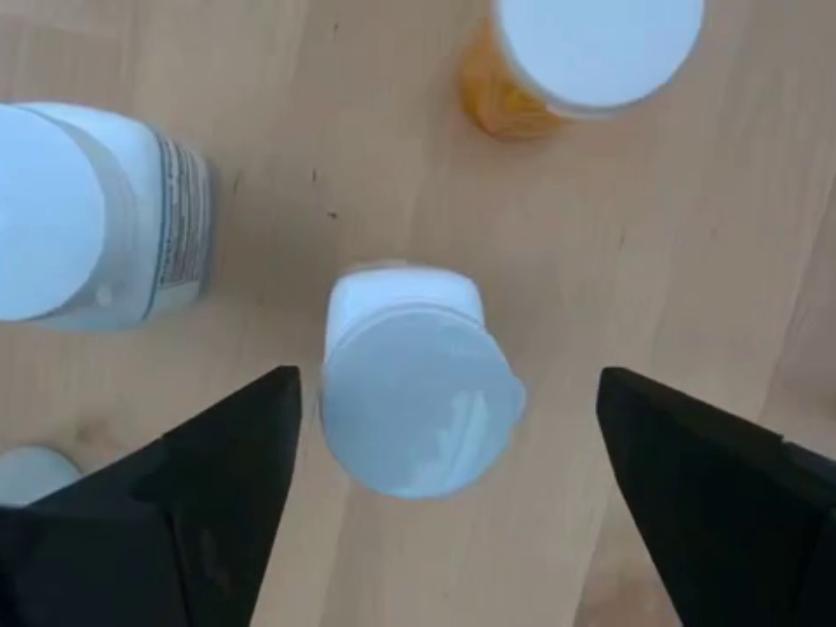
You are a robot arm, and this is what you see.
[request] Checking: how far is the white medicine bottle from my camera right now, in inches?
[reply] 4 inches
